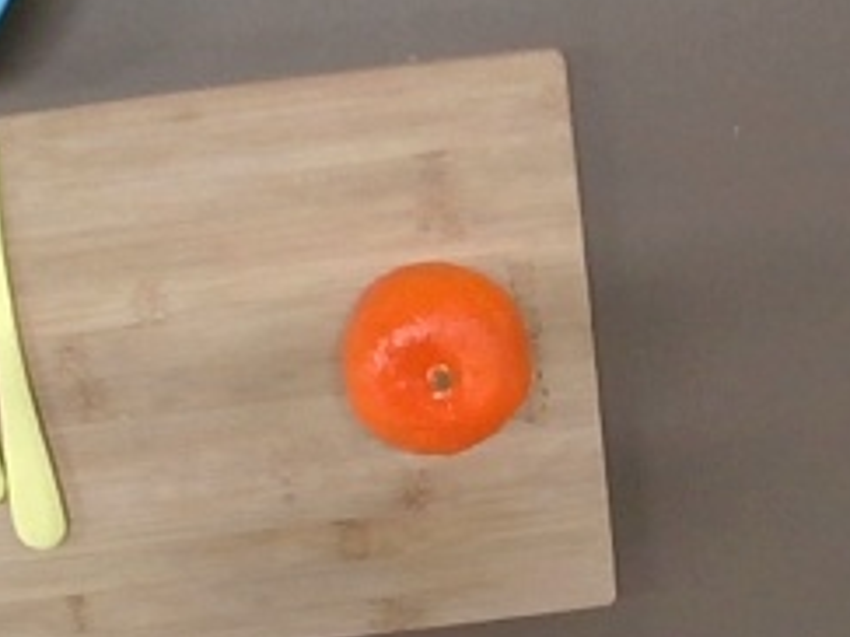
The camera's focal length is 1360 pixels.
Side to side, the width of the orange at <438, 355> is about 7.1 centimetres.
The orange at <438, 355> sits 50.1 centimetres from the camera.
